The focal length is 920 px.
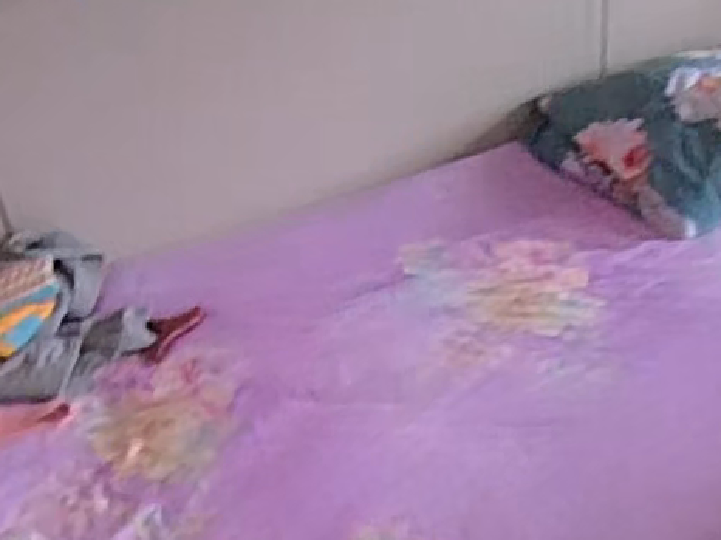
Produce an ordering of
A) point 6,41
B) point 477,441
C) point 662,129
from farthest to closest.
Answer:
point 662,129 > point 6,41 > point 477,441

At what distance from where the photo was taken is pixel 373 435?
1.19m

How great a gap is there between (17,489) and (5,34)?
26.57 inches

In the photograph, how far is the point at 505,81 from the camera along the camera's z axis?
181.9 cm

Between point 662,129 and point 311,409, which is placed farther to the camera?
point 662,129

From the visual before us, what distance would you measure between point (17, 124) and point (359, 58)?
62.4 centimetres

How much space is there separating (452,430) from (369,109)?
0.77m

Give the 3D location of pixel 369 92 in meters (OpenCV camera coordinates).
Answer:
(0.016, -0.336, 1.746)

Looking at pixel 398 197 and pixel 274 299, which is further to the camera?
pixel 398 197

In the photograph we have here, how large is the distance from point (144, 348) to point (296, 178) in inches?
19.24

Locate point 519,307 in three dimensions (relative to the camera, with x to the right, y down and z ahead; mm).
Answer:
(238, 56, 1385)

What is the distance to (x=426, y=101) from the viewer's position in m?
1.79

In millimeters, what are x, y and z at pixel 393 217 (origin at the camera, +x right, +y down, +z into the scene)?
(60, -94, 1652)

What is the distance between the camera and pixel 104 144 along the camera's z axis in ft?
4.98

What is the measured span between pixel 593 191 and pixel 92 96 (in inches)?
33.78

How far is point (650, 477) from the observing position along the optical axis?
1079 millimetres

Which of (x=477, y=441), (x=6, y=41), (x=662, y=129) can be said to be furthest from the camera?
(x=662, y=129)

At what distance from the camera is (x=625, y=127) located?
1.66 metres

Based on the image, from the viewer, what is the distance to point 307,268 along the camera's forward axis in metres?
1.53

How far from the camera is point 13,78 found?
1418 millimetres

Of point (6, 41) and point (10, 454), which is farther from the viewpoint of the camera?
point (6, 41)

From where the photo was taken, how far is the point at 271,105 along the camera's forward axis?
167.0 cm

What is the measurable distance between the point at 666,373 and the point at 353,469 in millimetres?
439
